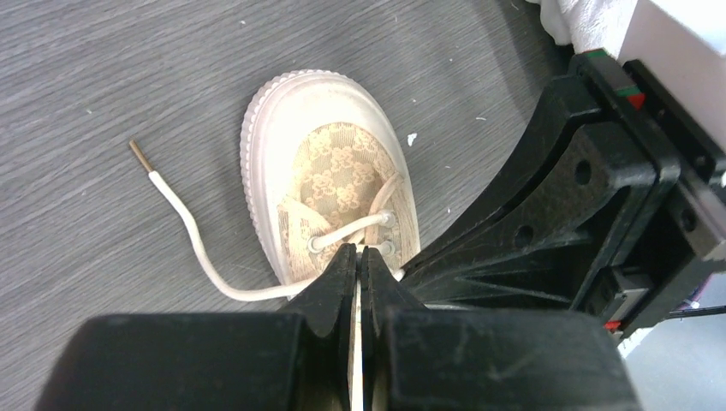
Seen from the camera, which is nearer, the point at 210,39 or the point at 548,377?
the point at 548,377

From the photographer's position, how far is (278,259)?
0.19 meters

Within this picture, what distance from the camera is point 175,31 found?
0.20m

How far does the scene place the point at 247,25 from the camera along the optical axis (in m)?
0.22

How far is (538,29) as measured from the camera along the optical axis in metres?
0.30

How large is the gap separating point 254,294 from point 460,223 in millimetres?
119

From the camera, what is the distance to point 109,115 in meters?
0.19

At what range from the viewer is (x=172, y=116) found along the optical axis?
205mm

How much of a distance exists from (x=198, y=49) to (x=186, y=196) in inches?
3.28

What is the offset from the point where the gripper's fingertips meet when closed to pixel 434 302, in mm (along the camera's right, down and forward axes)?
(38, 29, 34)

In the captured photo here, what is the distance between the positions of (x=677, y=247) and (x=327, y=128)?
0.481ft

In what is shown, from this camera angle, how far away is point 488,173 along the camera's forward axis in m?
0.30

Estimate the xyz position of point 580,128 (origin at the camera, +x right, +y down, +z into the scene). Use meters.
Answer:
(0.063, -0.023, 0.107)

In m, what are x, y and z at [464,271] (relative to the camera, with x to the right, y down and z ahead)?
(0.043, 0.027, 0.157)

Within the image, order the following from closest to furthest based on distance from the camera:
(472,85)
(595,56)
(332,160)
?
(595,56)
(332,160)
(472,85)

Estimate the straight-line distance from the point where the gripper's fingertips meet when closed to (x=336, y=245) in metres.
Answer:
0.05

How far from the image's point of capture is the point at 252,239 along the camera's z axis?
0.749 feet

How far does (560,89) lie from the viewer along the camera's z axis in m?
0.12

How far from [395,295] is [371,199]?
13.6 cm

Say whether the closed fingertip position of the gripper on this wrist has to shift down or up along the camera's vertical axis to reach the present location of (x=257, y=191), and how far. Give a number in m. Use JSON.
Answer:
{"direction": "up", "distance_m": 0.026}

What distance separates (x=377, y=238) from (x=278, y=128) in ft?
0.26

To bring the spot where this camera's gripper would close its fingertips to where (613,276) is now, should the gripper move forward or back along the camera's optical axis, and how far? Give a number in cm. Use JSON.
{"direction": "back", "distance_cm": 2.5}

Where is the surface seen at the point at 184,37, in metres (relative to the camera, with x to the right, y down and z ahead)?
(-0.099, -0.095, 0.203)

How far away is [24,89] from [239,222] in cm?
12.1

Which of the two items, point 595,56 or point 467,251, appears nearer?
point 595,56

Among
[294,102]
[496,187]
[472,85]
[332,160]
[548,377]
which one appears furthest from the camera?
[472,85]

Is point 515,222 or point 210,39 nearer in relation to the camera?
point 515,222
